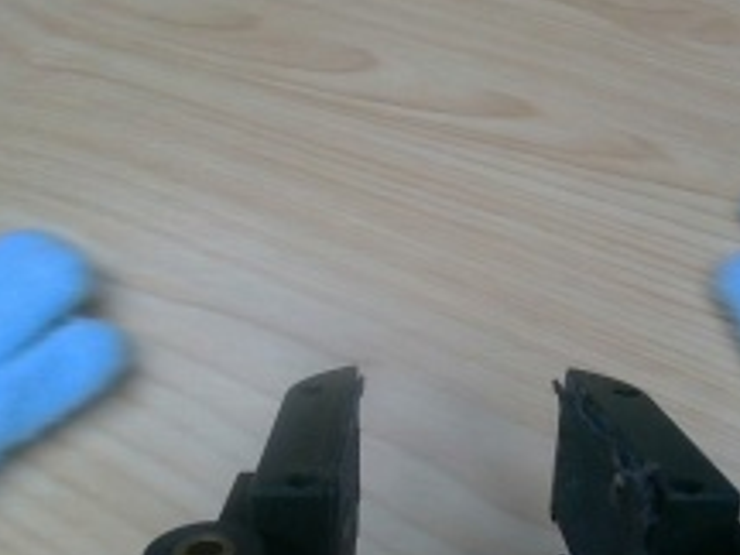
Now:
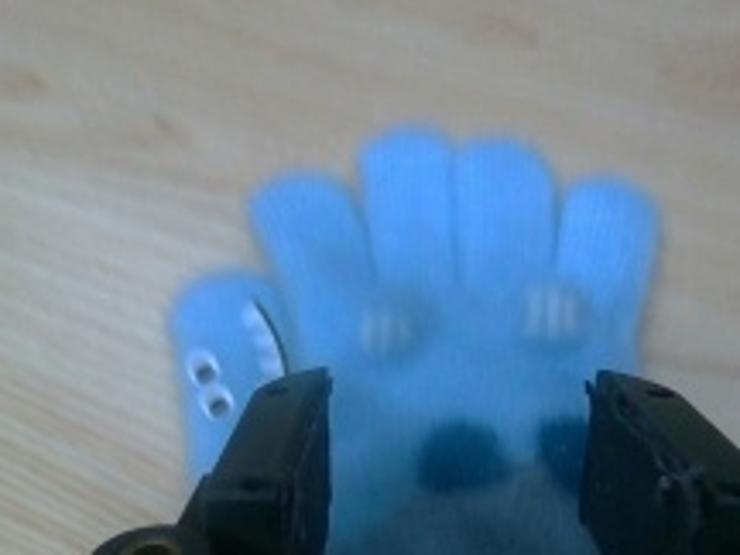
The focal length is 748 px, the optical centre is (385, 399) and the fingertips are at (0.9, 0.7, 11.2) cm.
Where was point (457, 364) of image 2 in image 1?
out of view
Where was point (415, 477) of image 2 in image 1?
out of view
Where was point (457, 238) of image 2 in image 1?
out of view
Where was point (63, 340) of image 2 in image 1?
[621, 300]
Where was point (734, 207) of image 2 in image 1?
out of view
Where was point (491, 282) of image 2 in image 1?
out of view
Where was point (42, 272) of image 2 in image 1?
[585, 249]
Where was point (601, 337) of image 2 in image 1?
out of view
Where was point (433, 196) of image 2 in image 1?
out of view
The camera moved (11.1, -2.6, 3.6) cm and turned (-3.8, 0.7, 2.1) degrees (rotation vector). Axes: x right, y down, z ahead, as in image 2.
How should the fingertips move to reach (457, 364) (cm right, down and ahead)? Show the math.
In image 1: out of view, so can't triangulate
Depth ≈ 10.5 cm
Right of the camera = (x - centre x) × depth / focal length = (457 - 385) × 10.5 / 748 = 1.0 cm
Down from the camera = (y - centre y) × depth / focal length = (364 - 399) × 10.5 / 748 = -0.5 cm
From the fingertips = (right, down, depth) - fingertips = (1.0, -0.5, 10.5) - (0.9, 0.7, 11.2) = (0.1, -1.2, -0.7) cm
Between the fingers? maybe
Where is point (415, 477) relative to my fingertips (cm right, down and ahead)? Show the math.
In image 1: out of view, so can't triangulate
Depth ≈ 9.8 cm
Right of the camera = (x - centre x) × depth / focal length = (415 - 385) × 9.8 / 748 = 0.4 cm
Down from the camera = (y - centre y) × depth / focal length = (477 - 399) × 9.8 / 748 = 1.0 cm
From the fingertips = (right, down, depth) - fingertips = (0.4, 1.0, 9.8) - (0.9, 0.7, 11.2) = (-0.5, 0.3, -1.4) cm
Between the fingers? yes
